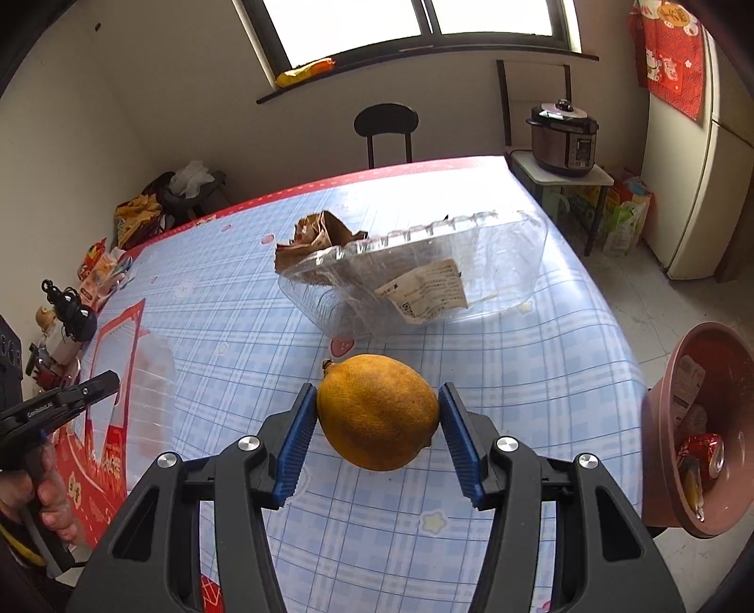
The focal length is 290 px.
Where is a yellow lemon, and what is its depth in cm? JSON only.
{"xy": [377, 410], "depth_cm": 9.9}
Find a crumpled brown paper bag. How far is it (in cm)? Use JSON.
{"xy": [315, 236], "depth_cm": 21.9}
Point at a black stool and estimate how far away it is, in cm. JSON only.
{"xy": [387, 127], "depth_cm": 83.4}
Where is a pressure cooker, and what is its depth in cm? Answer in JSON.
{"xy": [562, 136], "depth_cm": 71.8}
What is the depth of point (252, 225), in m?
0.52
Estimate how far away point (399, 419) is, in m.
0.10
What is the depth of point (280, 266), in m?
0.21
